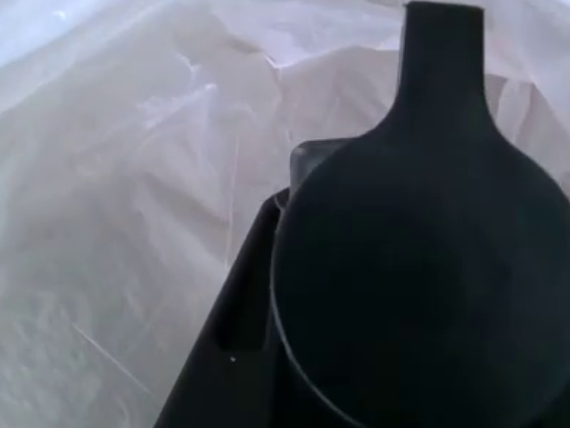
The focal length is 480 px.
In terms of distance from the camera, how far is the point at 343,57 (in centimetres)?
19.1

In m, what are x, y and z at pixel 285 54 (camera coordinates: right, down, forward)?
(0.001, -0.064, 0.190)

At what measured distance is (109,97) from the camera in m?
0.177

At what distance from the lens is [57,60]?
0.163 metres

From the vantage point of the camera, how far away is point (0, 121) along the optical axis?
0.545 ft

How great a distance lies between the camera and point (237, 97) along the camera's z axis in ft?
0.624

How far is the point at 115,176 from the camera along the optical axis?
0.187 metres

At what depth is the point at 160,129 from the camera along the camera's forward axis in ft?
0.609

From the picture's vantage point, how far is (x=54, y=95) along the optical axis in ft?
0.556

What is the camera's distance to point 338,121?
19.6 cm
